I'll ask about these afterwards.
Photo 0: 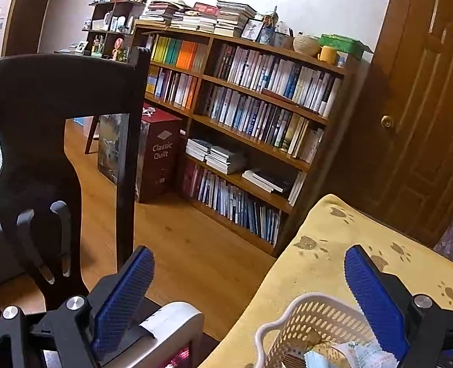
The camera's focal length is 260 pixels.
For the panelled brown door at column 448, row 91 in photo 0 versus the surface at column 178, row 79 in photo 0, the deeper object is the surface at column 178, row 79 in photo 0.
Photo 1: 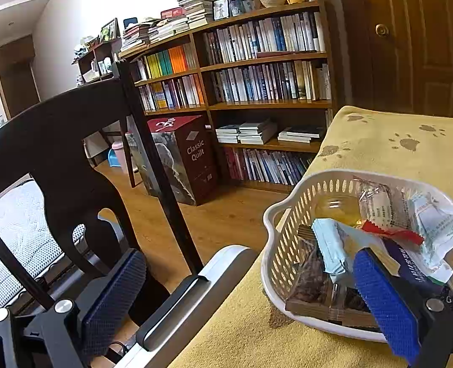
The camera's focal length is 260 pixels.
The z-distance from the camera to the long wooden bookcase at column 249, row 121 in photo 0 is 145.6 cm.
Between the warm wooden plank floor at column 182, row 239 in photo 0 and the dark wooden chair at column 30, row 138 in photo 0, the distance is 122.9 cm.
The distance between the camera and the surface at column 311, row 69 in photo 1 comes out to 115.7 cm.
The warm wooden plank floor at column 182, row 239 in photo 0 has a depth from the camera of 145.9 cm.
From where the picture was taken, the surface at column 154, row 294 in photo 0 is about 109.1 cm away.
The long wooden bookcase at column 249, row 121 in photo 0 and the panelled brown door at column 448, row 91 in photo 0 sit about 116.1 cm from each other.
